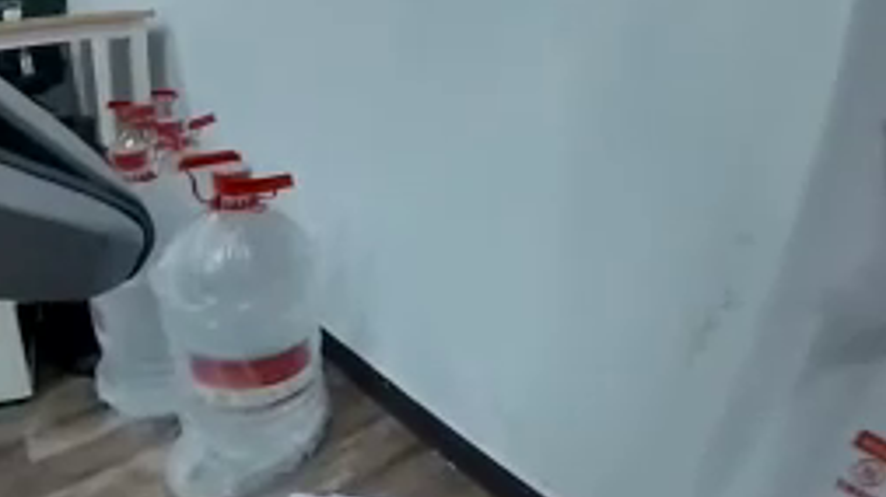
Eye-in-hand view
The width of the bottle at [239, 281] is 222 mm.
